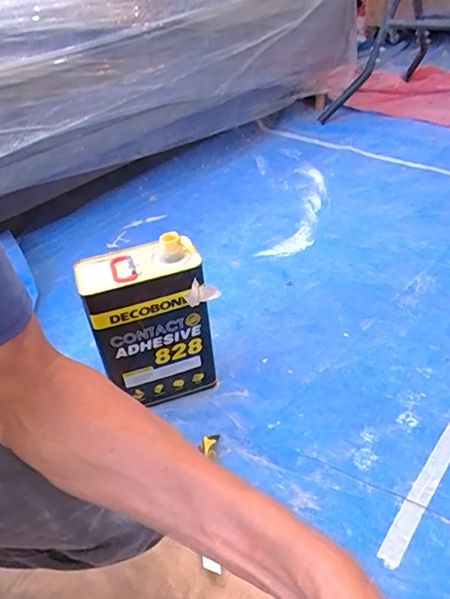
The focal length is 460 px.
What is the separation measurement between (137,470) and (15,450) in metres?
0.097

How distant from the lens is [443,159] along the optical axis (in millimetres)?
1462

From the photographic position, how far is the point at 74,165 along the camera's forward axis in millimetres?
1016

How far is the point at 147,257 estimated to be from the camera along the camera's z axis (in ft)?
2.088

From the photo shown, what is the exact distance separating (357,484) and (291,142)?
1292 mm

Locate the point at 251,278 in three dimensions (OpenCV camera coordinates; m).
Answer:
(0.055, -0.043, 0.968)

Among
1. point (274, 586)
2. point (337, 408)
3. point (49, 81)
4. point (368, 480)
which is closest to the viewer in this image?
point (274, 586)

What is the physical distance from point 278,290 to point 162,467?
0.678 metres

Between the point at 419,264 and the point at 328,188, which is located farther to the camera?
the point at 328,188

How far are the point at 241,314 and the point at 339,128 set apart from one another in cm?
102.4

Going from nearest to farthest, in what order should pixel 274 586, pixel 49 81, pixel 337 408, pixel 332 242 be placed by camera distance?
pixel 274 586, pixel 337 408, pixel 49 81, pixel 332 242

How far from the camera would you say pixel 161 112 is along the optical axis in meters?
1.159

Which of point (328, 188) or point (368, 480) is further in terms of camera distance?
point (328, 188)

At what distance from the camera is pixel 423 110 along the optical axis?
1783 mm

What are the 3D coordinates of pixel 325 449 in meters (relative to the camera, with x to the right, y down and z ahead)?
(0.139, 0.208, 0.638)

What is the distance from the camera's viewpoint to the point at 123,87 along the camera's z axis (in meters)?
1.068

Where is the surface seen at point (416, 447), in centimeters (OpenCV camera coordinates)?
(26.7, 20.6, 63.9)

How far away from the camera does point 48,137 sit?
0.954 metres

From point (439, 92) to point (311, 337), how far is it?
1912 millimetres

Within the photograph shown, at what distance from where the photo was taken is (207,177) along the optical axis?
1.424 metres

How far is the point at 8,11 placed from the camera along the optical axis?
85.6 centimetres

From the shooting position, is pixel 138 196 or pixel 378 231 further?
pixel 138 196

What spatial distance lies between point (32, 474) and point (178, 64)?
109.2 centimetres
